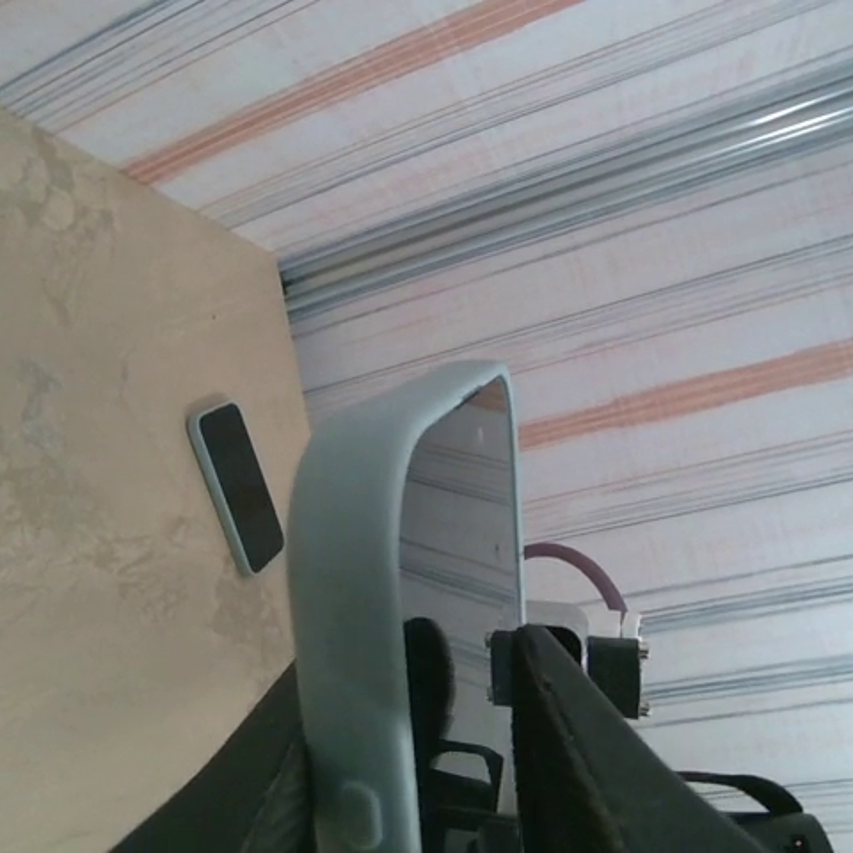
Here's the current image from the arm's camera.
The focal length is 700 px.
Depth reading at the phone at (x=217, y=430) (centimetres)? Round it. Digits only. 60
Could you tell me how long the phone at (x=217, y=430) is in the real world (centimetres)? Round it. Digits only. 15
